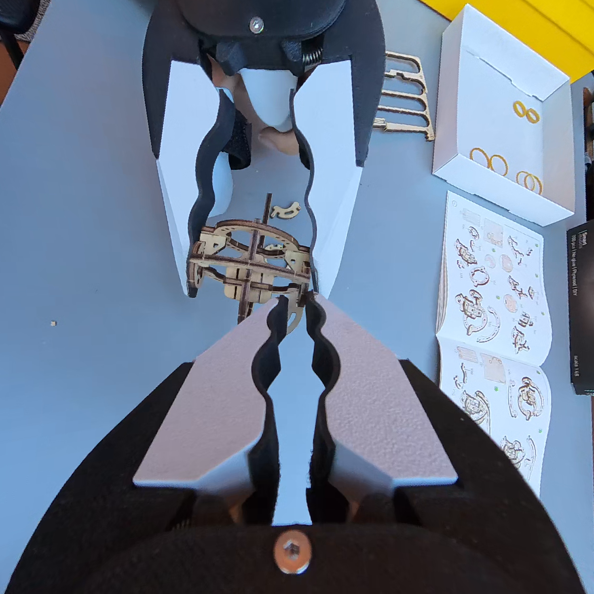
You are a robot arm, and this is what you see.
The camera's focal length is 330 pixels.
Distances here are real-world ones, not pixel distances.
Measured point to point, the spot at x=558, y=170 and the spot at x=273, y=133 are 373 millimeters apart.
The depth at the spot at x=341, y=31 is 140 millimeters.
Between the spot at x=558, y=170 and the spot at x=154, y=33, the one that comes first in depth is the spot at x=154, y=33.
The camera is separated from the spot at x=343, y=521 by 219 millimeters.
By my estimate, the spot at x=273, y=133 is 205 millimeters from the camera.
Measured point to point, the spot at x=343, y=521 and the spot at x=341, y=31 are 277 millimeters apart.
